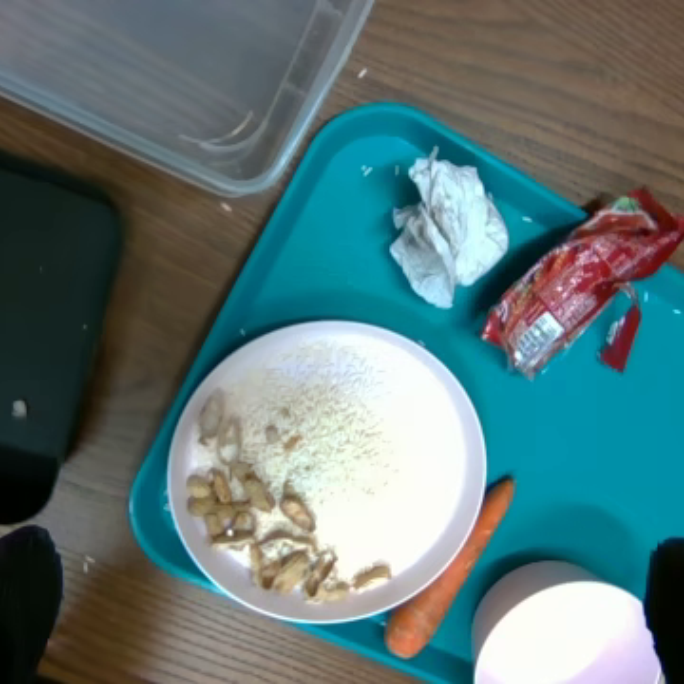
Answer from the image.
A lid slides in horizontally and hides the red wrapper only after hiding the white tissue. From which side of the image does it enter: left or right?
left
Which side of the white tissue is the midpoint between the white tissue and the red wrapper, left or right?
right
